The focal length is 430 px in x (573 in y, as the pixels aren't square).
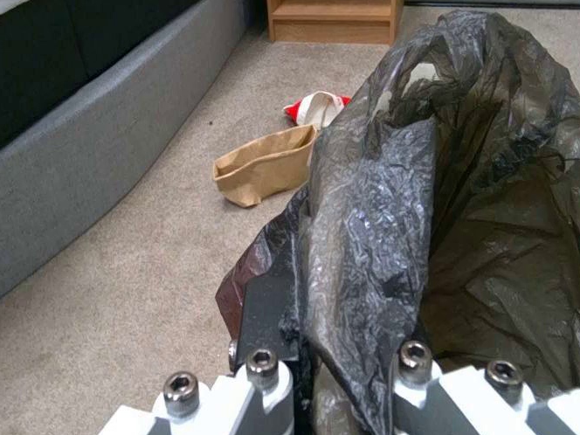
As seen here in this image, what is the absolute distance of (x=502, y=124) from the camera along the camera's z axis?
15.7cm

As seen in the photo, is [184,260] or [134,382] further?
[184,260]

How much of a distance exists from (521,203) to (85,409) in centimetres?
53.1

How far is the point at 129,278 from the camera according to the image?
2.213 feet

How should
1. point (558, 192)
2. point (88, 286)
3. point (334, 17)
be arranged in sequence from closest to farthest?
point (558, 192), point (88, 286), point (334, 17)

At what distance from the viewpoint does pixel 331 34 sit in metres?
1.260

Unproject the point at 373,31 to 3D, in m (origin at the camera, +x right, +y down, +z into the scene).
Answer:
(0.235, -0.394, 1.222)

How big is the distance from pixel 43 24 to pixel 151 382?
1.495 ft

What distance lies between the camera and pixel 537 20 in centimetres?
122.7

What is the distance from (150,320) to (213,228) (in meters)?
0.174

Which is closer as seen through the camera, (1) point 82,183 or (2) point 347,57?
(1) point 82,183

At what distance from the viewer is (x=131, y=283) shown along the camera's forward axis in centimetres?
66.6

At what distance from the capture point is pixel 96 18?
75.3 cm

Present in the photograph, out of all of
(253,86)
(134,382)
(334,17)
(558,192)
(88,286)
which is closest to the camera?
(558,192)

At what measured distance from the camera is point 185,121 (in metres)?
0.985

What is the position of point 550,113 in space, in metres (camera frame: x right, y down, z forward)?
(0.093, -0.028, 0.154)

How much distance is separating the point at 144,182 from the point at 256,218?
25.3cm

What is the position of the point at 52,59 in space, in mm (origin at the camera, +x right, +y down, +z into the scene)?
(-384, -191, 684)

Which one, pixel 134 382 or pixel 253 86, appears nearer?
pixel 134 382

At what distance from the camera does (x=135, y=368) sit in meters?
0.560

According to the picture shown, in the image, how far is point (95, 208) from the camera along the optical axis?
76.8 centimetres

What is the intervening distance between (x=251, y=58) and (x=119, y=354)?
0.792 m

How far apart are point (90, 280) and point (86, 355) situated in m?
0.126
